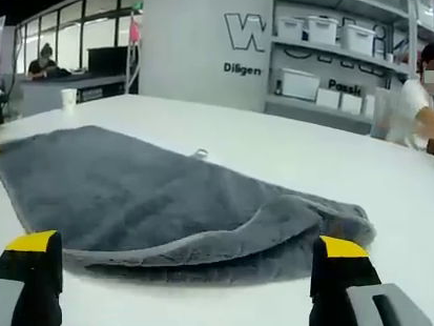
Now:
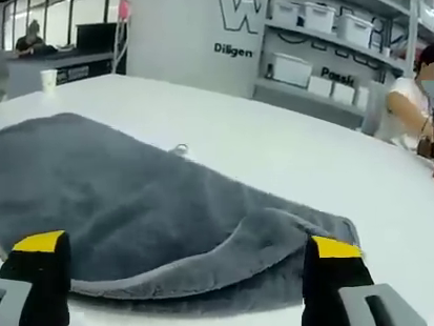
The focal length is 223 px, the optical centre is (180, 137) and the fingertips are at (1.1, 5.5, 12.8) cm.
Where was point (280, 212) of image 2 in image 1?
[294, 197]
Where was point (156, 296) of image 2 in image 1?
[190, 260]
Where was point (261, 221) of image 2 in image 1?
[278, 205]
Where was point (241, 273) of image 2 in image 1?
[264, 244]
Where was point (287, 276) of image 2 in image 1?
[305, 247]
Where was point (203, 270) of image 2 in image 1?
[231, 240]
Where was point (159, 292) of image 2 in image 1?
[194, 256]
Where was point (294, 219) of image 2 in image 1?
[307, 202]
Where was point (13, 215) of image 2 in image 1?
[46, 208]
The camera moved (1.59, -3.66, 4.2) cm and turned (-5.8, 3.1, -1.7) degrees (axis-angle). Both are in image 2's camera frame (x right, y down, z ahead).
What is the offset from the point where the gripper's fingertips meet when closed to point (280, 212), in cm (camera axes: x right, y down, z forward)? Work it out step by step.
Match in image 1: (294, 197)
Lens distortion: noticeable, but triangulation still works here
With the camera's turn undone = (294, 197) rotated by (5.8, -3.1, 1.7) degrees = (275, 175)
Parallax in y = 175 − 212 = -37 px
Pixels from centre = 175 − 137 = 38 px
Depth = (focal length × move down − pixels from centre × move ahead) / parallax = (223 × (-3.66) − 38 × 4.2) / (-37) = (-816.18 − 159.6) / (-37) = -975.78 / (-37) = 26.4 cm
Right of the camera ≈ 13.3 cm
Down from the camera ≈ 10.1 cm
From the fingertips = (right, down, depth) − fingertips = (13.3, 10.1, 26.4) − (1.1, 5.5, 12.8) = (12.2, 4.6, 13.6) cm
Is that point where the fingertips would close? no
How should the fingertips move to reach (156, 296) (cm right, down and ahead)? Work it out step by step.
Match in image 1: (190, 260)
Lens distortion: too large to triangulate
Depth ≈ 14.7 cm
Right of the camera ≈ -2.0 cm
Down from the camera ≈ 12.9 cm
From the fingertips = (right, down, depth) − fingertips = (-2.0, 12.9, 14.7) − (1.1, 5.5, 12.8) = (-3.1, 7.4, 1.9) cm
Is that point where the fingertips would close? no
